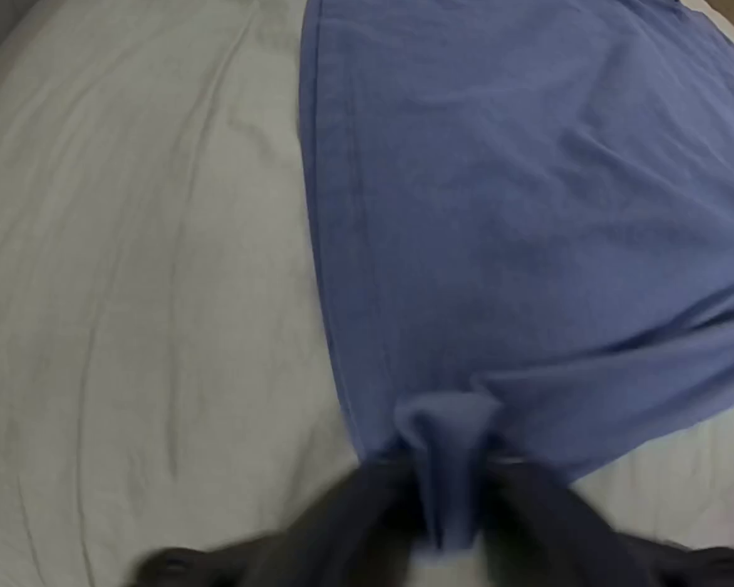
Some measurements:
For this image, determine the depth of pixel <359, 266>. 0.139 meters
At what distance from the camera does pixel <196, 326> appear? 0.131 meters
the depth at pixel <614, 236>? 0.140 meters
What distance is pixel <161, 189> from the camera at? 0.150 meters
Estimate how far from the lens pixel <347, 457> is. 0.117 meters
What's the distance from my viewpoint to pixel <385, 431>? 0.121 meters
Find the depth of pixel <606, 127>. 0.165 meters
